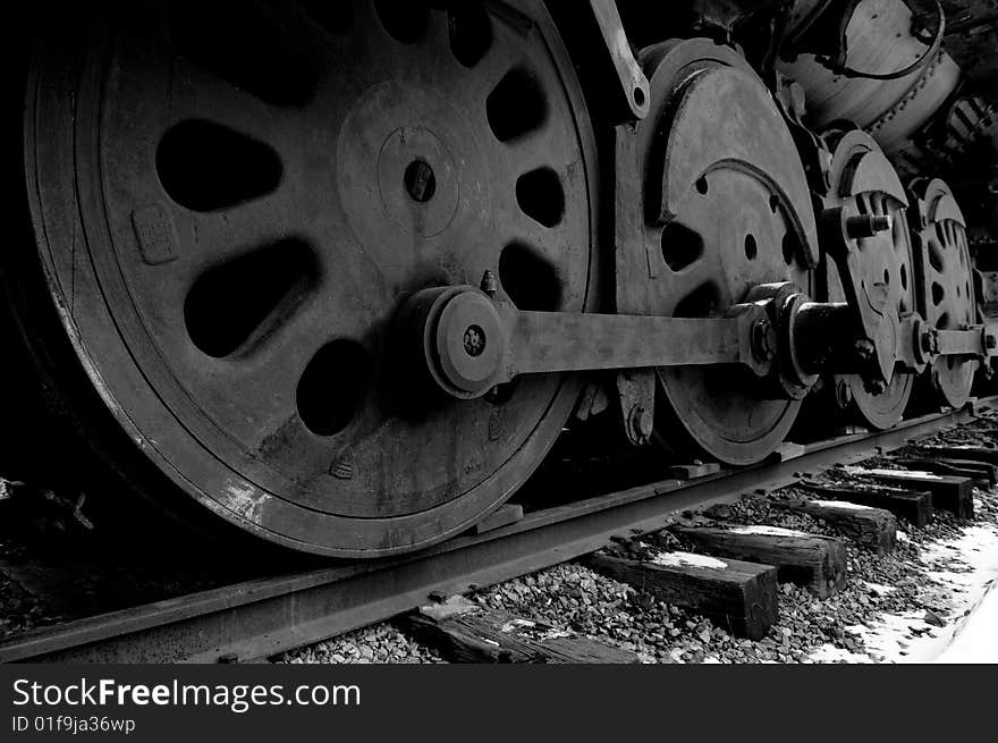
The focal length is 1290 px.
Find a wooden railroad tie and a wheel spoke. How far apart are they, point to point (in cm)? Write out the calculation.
Wooden railroad tie: at (501, 636), depth ≈ 322.9 cm
Wheel spoke: at (234, 233), depth ≈ 318.1 cm
Difference across the image ≈ 120.1 cm
Depth difference = 322.9 - 318.1 = 4.8 cm
Distance = √(difference across the image² + depth difference²) = √(120.1² + 4.8²) = 120.2 cm
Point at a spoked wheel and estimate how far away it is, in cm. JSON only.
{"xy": [718, 234], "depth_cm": 479.6}
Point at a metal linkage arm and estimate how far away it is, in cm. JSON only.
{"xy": [567, 340], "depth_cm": 375.1}
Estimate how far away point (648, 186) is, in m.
4.354
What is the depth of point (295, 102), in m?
3.339
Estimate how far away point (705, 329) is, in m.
4.371
